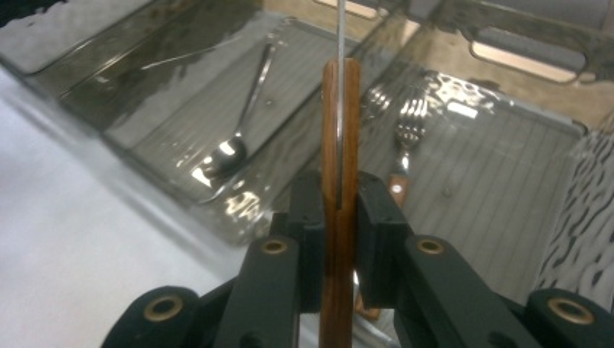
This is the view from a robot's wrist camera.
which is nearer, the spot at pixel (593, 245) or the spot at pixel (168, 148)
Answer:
The spot at pixel (593, 245)
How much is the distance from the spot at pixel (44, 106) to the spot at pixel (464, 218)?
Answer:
Approximately 41.4 centimetres
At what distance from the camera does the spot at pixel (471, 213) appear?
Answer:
Approximately 23.6 centimetres
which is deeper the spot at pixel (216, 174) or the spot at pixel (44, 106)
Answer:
The spot at pixel (44, 106)
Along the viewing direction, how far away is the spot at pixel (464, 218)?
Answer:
Approximately 23.5 centimetres
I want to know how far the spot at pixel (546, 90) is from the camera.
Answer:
Approximately 26.9 centimetres
